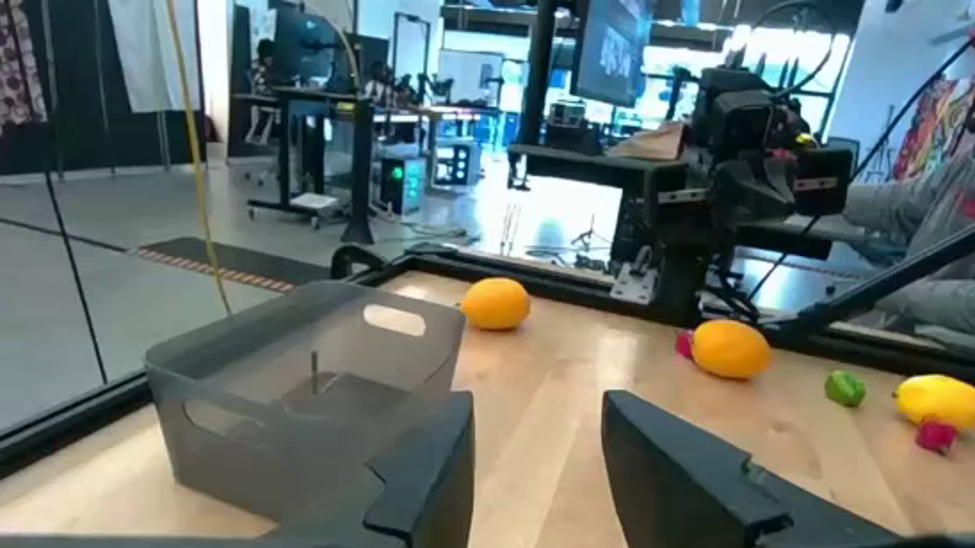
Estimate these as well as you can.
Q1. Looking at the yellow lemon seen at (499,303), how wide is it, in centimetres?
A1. 7.2 cm

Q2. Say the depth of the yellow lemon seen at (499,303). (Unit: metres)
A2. 0.623 m

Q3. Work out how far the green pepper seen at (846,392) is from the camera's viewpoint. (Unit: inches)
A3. 21.9 in

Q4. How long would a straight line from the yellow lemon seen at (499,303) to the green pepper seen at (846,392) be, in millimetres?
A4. 353 mm

